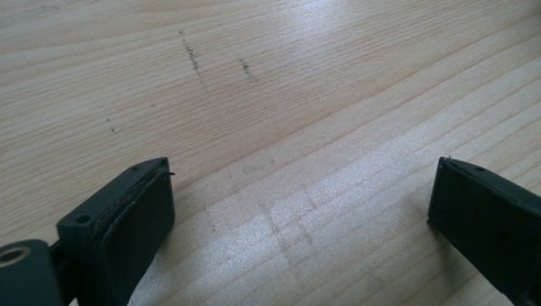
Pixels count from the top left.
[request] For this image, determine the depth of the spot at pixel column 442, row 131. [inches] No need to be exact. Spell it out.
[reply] Four inches.
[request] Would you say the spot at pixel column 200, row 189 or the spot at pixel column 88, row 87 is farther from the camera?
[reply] The spot at pixel column 88, row 87.
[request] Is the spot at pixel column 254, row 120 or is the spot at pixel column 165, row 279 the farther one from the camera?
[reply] The spot at pixel column 254, row 120.
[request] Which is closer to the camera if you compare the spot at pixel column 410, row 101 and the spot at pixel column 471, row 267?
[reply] The spot at pixel column 471, row 267.
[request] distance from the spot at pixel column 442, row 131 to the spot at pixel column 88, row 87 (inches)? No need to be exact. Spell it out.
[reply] Six inches.
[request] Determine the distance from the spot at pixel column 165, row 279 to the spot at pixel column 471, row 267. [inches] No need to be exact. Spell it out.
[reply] Four inches.
